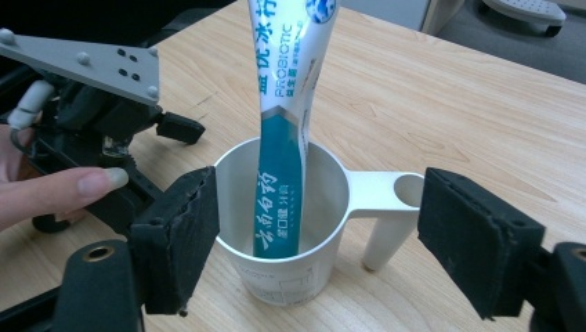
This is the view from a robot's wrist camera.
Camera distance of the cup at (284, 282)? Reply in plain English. 154 mm, roughly.
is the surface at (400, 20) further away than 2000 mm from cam nope
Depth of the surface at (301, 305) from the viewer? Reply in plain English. Its depth is about 206 mm.
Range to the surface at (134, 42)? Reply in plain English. The surface at (134, 42) sits about 1405 mm away.
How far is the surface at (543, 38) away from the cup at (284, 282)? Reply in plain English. Approximately 1908 mm.
